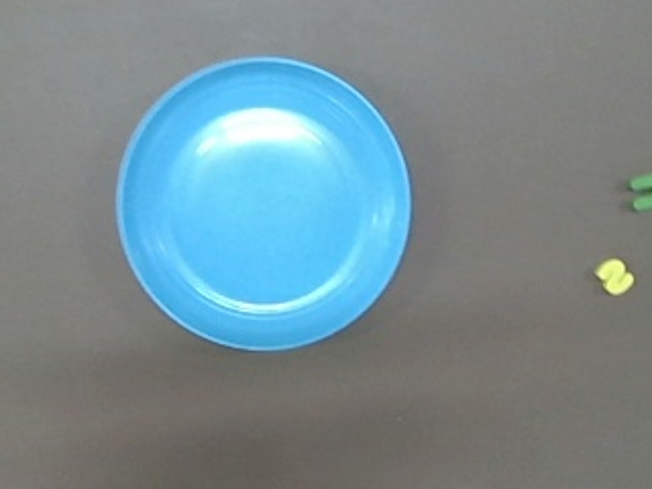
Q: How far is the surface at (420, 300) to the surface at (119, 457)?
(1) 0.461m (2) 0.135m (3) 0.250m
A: 3
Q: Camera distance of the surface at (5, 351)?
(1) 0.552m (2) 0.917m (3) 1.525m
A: 1
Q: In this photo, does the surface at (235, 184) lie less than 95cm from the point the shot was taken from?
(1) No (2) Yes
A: 2
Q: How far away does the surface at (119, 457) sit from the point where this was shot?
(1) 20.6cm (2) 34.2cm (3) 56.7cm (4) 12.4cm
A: 3
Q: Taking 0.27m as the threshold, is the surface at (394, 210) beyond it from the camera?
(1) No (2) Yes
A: 2
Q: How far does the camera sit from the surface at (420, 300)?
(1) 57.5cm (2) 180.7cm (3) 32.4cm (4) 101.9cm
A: 1
